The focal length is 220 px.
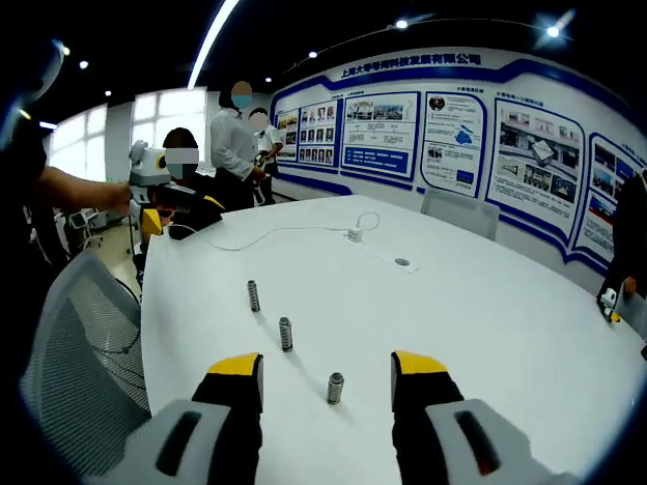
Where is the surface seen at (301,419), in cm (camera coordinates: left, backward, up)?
(2.6, -18.2, -19.4)

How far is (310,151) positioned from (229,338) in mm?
3718

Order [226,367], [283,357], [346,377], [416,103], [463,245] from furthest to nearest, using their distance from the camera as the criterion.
[416,103] > [463,245] > [283,357] > [346,377] > [226,367]

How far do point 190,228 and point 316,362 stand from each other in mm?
603

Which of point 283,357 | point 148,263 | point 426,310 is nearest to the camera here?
point 283,357

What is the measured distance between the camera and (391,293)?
16.33 inches

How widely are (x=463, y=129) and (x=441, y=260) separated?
183.7 cm

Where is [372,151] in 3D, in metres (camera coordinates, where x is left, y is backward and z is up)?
(-0.618, -2.562, 1.160)

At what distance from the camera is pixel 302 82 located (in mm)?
3300

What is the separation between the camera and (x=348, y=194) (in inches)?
122.08

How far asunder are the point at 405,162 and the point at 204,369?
252.3 centimetres

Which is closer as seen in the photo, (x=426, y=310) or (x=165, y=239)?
(x=426, y=310)

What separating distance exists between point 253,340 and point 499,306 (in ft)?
1.67

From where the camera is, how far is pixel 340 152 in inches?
118.92

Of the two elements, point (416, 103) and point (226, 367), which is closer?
point (226, 367)

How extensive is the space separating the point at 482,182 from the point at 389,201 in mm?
1188

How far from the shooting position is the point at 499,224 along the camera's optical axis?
1.55 metres

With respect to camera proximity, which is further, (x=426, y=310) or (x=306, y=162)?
(x=306, y=162)

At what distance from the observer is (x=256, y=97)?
13.444 ft

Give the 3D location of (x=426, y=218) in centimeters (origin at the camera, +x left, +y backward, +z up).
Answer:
(-51.2, -99.7, 12.5)

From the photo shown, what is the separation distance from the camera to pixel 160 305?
1.062 feet

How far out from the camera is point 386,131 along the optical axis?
230.6cm

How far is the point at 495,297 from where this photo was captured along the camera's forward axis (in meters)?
0.39
